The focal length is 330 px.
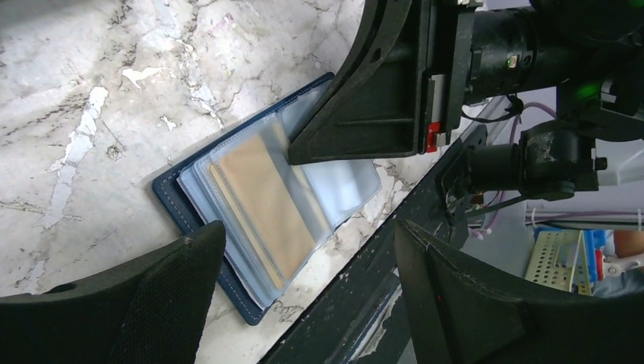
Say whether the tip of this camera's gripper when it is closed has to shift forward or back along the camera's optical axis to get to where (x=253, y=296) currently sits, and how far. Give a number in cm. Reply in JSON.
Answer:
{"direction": "forward", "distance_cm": 4.2}

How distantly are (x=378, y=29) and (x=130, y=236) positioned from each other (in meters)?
0.18

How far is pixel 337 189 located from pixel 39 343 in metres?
0.21

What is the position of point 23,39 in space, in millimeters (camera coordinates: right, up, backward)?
(-118, 57, -128)

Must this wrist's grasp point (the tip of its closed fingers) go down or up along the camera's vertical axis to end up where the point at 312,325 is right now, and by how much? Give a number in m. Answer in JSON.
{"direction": "down", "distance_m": 0.083}

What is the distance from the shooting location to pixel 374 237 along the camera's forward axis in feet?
0.99

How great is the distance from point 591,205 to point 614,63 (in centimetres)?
55.9

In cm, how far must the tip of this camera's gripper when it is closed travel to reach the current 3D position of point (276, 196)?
6.3

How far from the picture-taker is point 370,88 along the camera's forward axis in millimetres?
197

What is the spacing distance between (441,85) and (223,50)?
0.419 ft

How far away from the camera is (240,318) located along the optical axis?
0.20 meters

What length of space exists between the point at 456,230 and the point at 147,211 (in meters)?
0.37

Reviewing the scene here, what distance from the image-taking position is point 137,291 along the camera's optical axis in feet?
0.26

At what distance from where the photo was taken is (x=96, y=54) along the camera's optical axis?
0.14m

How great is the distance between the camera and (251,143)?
19.5 cm

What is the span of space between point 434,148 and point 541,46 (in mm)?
91

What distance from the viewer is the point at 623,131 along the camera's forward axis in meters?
0.23

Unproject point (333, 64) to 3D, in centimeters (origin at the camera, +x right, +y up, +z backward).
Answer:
(0.7, 9.8, -26.4)

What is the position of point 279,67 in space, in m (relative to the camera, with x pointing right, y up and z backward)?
(-0.031, 0.080, -0.222)

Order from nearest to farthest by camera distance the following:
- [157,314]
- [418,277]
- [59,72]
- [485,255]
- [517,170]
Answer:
[157,314], [418,277], [59,72], [517,170], [485,255]

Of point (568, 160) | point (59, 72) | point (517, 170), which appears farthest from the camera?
point (517, 170)

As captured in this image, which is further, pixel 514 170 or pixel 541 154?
pixel 514 170

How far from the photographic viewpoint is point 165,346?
92 millimetres

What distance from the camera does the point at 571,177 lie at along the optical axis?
0.35 meters

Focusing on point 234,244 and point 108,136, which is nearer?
point 108,136

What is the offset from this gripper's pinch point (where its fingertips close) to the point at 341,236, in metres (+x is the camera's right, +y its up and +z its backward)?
(0.020, -0.022, -0.116)

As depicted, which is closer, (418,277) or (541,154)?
(418,277)
